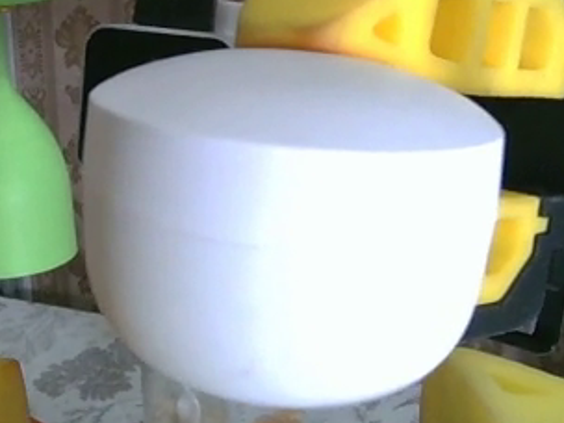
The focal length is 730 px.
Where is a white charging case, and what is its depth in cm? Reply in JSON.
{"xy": [288, 217], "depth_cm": 5.5}
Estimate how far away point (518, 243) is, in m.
0.129
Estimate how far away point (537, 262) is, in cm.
13.4
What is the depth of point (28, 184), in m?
0.436
